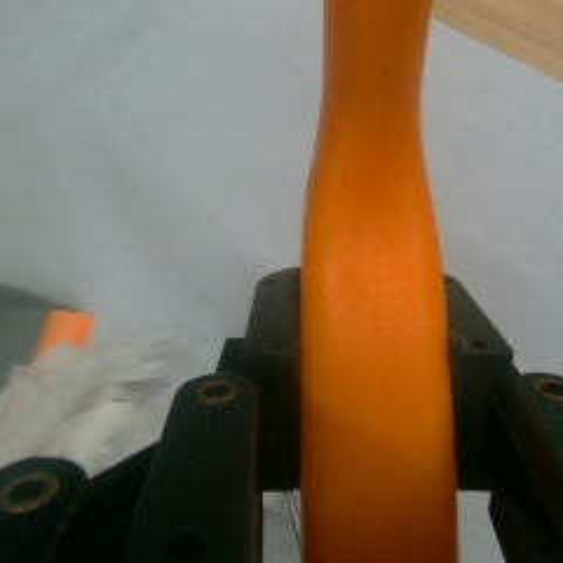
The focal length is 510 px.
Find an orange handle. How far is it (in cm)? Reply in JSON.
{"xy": [381, 517], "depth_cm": 7.0}
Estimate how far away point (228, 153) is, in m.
0.244
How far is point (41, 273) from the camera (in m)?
0.226
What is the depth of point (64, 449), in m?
0.192
